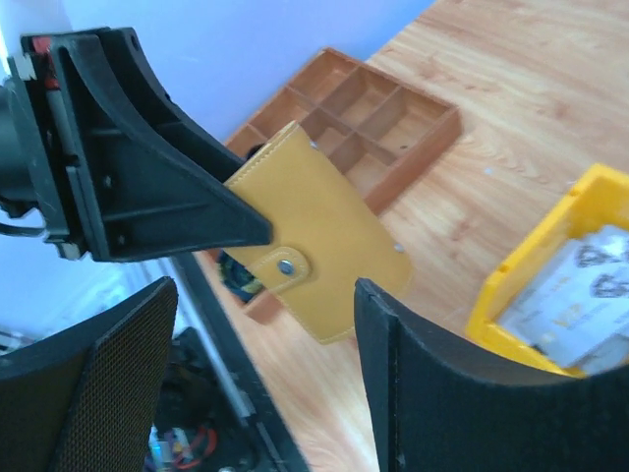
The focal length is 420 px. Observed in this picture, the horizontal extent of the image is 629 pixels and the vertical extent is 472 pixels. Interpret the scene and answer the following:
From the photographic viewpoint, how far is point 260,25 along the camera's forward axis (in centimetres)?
58.0

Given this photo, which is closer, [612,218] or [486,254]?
[612,218]

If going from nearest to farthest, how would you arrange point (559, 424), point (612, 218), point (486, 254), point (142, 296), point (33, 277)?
point (559, 424) → point (142, 296) → point (612, 218) → point (486, 254) → point (33, 277)

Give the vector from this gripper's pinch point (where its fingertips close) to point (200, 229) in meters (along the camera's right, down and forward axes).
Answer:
(-0.038, -0.022, 0.056)

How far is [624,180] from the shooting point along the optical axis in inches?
14.26

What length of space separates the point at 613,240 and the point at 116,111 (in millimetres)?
422

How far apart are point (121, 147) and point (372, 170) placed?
1.368ft

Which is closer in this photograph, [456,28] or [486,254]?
[486,254]

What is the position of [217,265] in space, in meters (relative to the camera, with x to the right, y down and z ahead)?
(-0.120, 0.037, 0.515)

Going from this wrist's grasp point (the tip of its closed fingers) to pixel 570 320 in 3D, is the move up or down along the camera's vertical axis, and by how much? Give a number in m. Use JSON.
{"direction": "down", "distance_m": 0.053}

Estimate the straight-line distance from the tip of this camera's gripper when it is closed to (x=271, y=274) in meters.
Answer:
0.071

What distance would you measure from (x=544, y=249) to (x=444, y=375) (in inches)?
14.27

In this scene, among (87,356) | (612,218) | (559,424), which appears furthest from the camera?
(612,218)

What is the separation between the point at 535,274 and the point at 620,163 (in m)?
0.157

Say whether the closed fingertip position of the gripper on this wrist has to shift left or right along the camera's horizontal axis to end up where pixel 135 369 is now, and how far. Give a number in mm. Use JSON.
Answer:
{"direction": "left", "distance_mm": 27}

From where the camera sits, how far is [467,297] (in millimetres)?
444

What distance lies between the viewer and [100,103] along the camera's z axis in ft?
0.529

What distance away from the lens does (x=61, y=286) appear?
0.660m

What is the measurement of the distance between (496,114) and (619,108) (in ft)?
0.392

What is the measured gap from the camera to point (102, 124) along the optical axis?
0.173 meters

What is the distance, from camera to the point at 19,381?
0.190ft

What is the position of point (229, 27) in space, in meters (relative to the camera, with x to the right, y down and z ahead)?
(-0.115, -0.282, 0.560)

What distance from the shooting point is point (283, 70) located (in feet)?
2.110

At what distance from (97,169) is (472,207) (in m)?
0.412

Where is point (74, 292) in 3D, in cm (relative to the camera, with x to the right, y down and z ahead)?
(-40.5, 9.5, 68.1)

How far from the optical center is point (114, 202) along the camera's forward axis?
7.41 inches

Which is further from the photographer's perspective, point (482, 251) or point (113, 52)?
point (482, 251)
